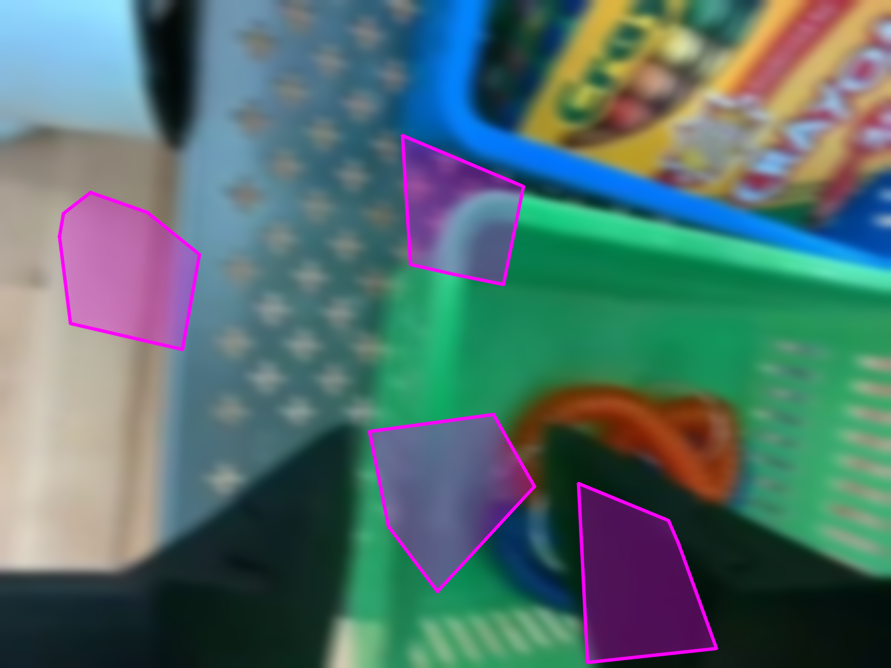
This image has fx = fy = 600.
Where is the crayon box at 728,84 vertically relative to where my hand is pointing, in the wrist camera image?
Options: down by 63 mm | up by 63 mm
up by 63 mm
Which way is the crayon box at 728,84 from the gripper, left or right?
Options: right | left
right
